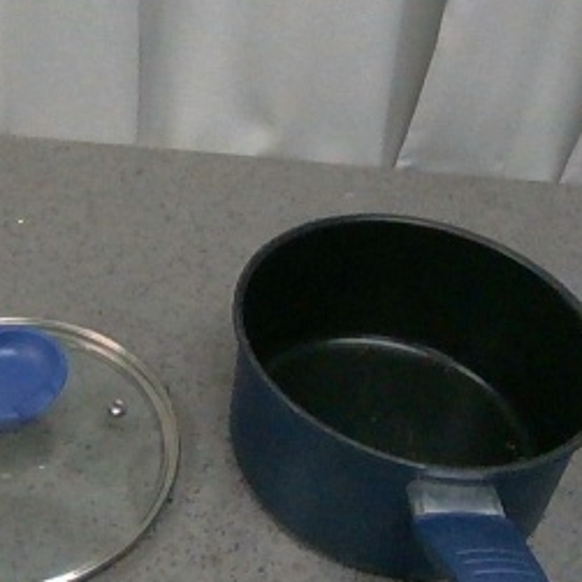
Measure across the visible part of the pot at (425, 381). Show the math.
Physical size ≈ 13.3 cm
Edge pixels: (249, 481), (557, 481)
Size in pixels = 557 - 249 = 308 px
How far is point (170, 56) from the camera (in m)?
0.683
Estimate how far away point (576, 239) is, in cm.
64.6
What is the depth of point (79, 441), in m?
0.463
